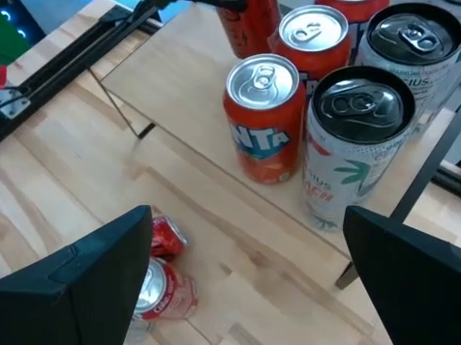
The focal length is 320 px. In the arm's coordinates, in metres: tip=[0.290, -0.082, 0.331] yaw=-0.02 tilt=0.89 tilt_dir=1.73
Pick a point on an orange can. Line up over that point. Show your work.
Orange can: pixel (311, 41)
Going straight down, the gripper lands at: (294, 312)
Gap right in the picture ≈ 0.041 m
Gap up in the picture ≈ 0.173 m
Picture right, in the arm's axes = (cos(yaw), sin(yaw)) = (cos(-0.02), sin(-0.02)) = (1.000, -0.020)
Picture up, in the arm's axes = (-sin(yaw), cos(yaw)) = (0.020, 1.000)
Move = gap right × picture right + gap up × picture up = 0.041 × (1.000, -0.020) + 0.173 × (0.020, 1.000) = (0.044, 0.172) m
Goal = tip + move = (0.290, -0.082) + (0.044, 0.172) = (0.334, 0.090) m
Length of the move = √(0.044² + 0.172²) = 0.178 m
Lined up to begin with (within 0.02 m)? 0.178 ≥ 0.02, so no
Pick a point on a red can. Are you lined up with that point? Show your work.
Red can: pixel (251, 25)
Going straight down, the gripper lands at: (294, 312)
Gap right in the picture ≈ -0.010 m
Gap up in the picture ≈ 0.254 m
Picture right, in the arm's axes = (cos(yaw), sin(yaw)) = (cos(-0.02), sin(-0.02)) = (1.000, -0.020)
Picture up, in the arm's axes = (-sin(yaw), cos(yaw)) = (0.020, 1.000)
Move = gap right × picture right + gap up × picture up = -0.010 × (1.000, -0.020) + 0.254 × (0.020, 1.000) = (-0.005, 0.254) m
Goal = tip + move = (0.290, -0.082) + (-0.005, 0.254) = (0.285, 0.172) m
Length of the move = √((-0.005)² + 0.254²) = 0.254 m
Lined up (within 0.02 m)? 0.254 ≥ 0.02, so no
